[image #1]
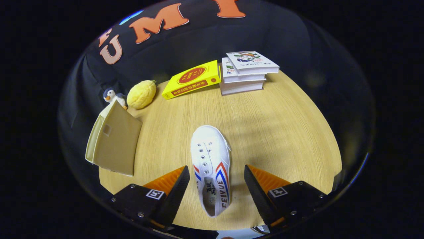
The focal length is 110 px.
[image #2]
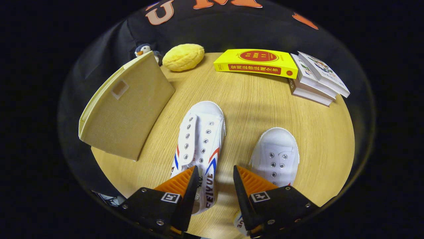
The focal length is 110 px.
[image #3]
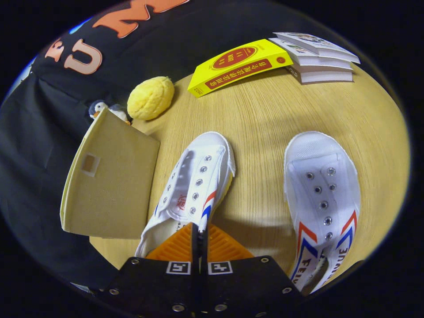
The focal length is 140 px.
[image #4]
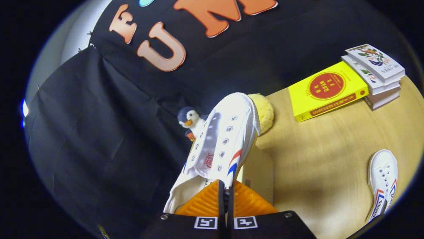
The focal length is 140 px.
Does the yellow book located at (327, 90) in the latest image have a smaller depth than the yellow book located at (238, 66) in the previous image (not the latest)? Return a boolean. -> False
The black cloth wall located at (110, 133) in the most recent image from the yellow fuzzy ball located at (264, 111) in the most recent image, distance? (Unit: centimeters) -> 92.8 cm
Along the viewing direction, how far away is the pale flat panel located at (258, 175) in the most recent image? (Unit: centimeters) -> 27.1 cm
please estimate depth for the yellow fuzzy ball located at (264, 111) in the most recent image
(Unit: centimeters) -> 42.7 cm
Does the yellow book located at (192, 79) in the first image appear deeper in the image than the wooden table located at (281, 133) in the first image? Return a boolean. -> True
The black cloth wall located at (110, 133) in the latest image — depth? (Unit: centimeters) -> 75.7 cm
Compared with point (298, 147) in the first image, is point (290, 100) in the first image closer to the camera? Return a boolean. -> False
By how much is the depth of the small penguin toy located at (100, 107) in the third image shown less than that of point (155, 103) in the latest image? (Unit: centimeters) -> 55.5 cm
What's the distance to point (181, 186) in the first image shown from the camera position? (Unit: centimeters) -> 10.4 cm
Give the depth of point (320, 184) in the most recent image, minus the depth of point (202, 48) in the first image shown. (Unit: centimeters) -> -23.6 cm
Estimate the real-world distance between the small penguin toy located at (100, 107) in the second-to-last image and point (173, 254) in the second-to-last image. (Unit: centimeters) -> 64.3 cm
